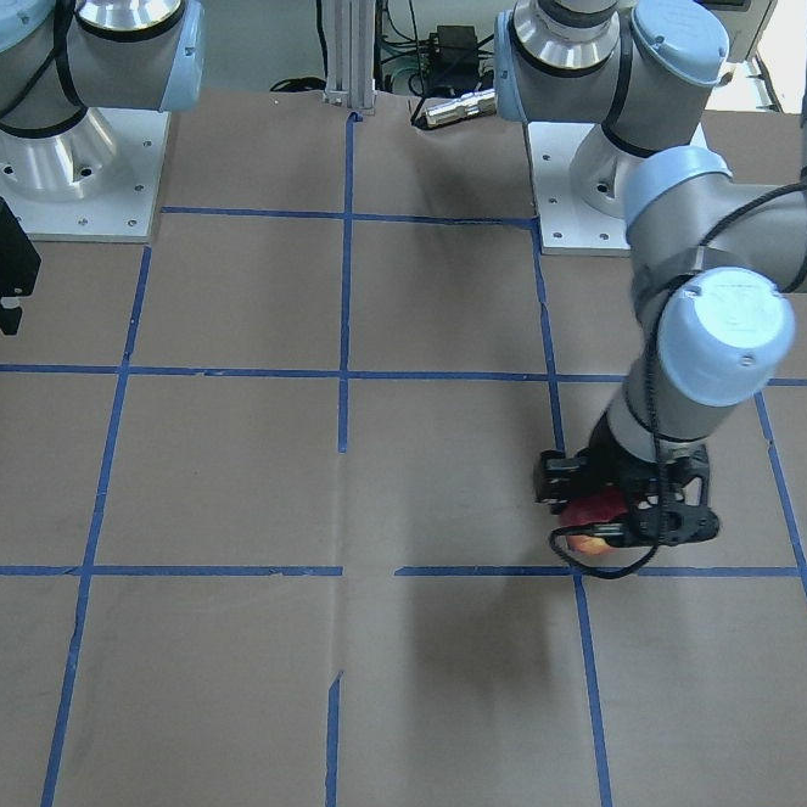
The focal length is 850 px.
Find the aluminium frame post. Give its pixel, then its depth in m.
(349, 23), 1.087 m
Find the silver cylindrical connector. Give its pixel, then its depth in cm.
(471, 106), 117.7 cm
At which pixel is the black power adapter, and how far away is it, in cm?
(454, 50), 222.9 cm
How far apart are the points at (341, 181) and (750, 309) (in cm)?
71.9
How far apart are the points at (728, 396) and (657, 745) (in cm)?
39.6
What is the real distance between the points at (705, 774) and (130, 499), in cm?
61.7
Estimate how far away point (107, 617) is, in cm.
82.0
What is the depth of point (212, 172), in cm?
111.8
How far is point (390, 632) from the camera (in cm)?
82.5
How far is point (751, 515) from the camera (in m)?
0.904
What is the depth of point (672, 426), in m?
0.579
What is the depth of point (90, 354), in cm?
96.5
